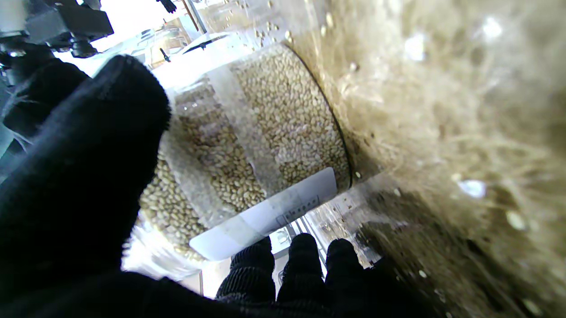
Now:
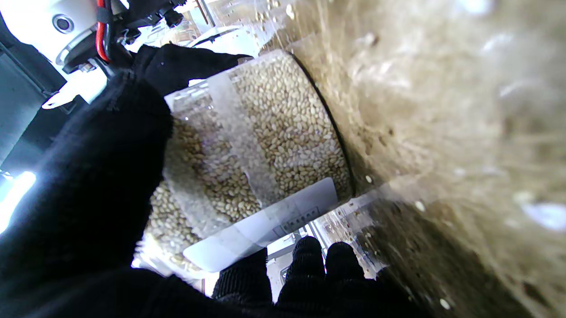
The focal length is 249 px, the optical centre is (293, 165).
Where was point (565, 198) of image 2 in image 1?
[478, 175]
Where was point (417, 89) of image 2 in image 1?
[387, 104]
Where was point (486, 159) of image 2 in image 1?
[434, 153]
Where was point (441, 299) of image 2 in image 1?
[420, 270]
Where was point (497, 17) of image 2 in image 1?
[428, 63]
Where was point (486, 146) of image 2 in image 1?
[432, 144]
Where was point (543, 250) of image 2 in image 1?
[472, 213]
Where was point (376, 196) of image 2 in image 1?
[365, 189]
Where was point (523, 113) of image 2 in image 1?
[449, 122]
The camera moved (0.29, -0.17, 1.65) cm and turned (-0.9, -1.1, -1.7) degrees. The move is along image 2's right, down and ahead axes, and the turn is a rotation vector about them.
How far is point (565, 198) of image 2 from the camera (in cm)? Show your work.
Match in image 1: (478, 175)
Lens distortion: too large to triangulate
Depth ≈ 2.9 cm
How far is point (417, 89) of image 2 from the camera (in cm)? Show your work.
Match in image 1: (387, 104)
Lens distortion: small
With the camera's turn undone = (387, 104) rotated by (0.9, 1.1, 1.7) degrees = (395, 102)
Disparity in x = 395 − 417 = -22 px
Pixels from centre = 395 − 293 = 102 px
Depth = (focal length × move right − pixels from centre × move ahead) / disparity = (249 × 0.29 − 102 × 1.65) / (-22) = (72.21 − 168.3) / (-22) = -96.09 / (-22) = 4.4 cm
